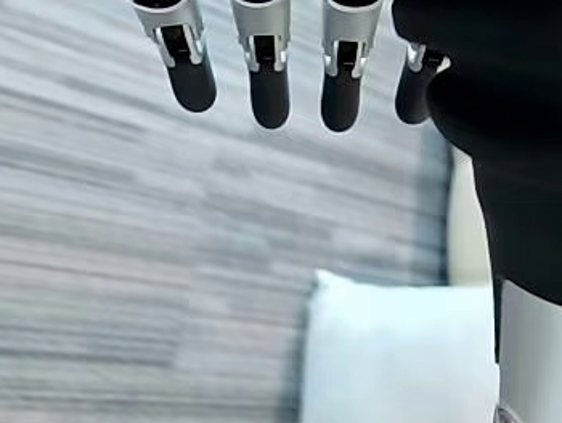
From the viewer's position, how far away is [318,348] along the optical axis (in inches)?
24.90

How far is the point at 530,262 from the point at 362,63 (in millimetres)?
116

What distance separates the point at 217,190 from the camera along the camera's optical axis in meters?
0.663

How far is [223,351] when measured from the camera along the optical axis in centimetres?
62.9

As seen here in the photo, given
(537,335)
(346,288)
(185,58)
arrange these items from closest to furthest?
(537,335), (185,58), (346,288)

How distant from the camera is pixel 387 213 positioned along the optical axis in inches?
30.23

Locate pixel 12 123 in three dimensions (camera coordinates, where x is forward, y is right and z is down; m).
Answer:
(0.575, -0.298, -0.098)

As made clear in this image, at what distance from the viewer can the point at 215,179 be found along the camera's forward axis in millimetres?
665

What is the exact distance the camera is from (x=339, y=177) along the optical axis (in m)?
0.741

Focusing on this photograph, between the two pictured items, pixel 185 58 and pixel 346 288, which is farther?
pixel 346 288

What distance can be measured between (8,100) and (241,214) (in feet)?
0.969

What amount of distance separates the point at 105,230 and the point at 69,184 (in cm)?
6.6

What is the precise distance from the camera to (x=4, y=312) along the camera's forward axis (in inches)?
21.29

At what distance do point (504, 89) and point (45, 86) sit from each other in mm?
631

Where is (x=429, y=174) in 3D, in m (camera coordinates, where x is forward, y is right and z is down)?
(0.812, 0.243, -0.061)

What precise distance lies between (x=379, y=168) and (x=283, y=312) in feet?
0.894

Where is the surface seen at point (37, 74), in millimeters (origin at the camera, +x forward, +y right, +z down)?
(595, -279, -157)

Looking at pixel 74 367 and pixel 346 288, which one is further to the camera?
pixel 346 288

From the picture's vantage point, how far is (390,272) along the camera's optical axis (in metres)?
0.753

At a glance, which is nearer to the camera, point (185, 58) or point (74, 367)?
point (185, 58)

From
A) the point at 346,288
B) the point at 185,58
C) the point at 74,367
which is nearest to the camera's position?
the point at 185,58

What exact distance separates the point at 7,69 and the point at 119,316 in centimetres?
30.4

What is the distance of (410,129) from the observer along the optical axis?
0.808 m
